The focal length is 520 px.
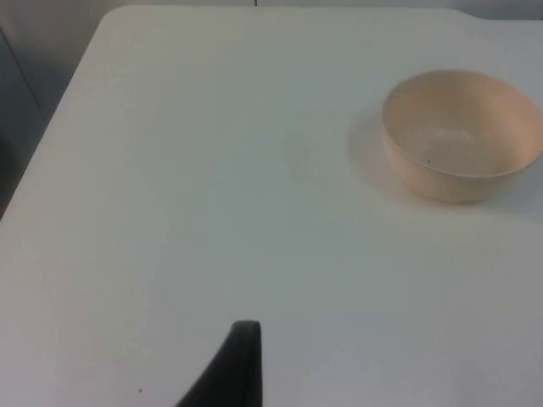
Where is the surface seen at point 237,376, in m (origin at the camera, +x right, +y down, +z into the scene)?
(-0.007, 0.028, 0.091)

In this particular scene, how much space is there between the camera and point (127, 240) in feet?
1.566

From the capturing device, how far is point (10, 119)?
93.3 centimetres

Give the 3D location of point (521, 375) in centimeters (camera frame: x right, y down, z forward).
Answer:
(18.4, 12.2, 39.3)

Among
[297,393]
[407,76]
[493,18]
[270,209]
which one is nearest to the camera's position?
[297,393]

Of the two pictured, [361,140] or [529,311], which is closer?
[529,311]

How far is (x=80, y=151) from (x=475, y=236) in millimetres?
405

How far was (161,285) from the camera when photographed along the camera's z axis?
1.465 ft

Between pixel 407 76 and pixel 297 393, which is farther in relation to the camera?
pixel 407 76

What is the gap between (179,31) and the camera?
0.695m

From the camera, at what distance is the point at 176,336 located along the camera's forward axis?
417 millimetres

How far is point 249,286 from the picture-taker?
44.5 centimetres

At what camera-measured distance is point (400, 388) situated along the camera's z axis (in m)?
0.387

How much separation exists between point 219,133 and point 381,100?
19.0cm

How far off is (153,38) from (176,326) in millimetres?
422

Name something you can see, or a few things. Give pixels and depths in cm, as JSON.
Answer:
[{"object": "bowl", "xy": [462, 136], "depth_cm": 55.3}]

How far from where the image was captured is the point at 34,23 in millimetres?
793

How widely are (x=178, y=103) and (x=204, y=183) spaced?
0.437ft
